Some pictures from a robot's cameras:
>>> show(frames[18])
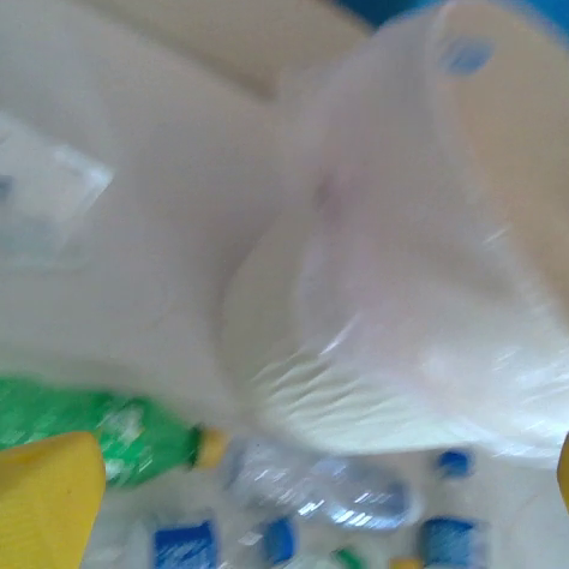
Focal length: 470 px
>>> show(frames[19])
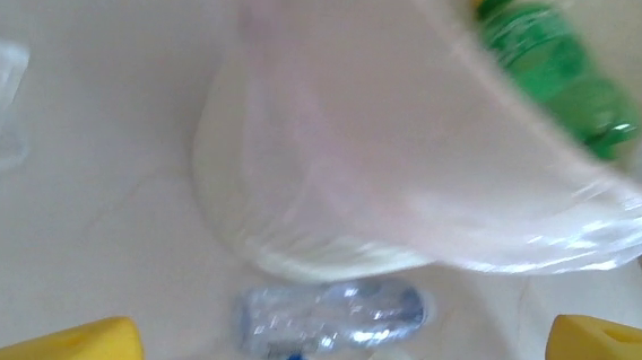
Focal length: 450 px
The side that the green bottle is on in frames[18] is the left.
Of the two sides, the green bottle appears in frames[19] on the right.
